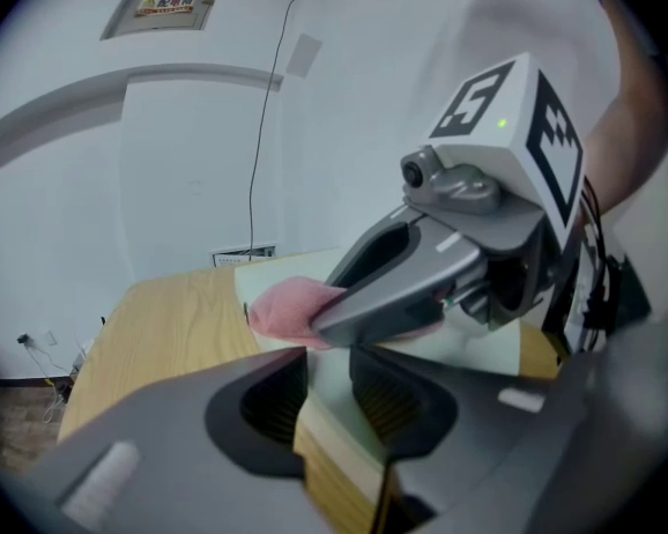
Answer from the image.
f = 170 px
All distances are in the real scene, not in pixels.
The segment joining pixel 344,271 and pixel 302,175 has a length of 0.731 meters.
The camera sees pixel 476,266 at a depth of 0.078 meters.
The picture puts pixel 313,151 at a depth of 0.617 meters.
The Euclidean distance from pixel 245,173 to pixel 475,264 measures 0.795 meters.
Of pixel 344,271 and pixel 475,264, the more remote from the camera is pixel 344,271.
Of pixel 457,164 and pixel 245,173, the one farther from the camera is pixel 245,173.
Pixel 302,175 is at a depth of 0.717 meters.
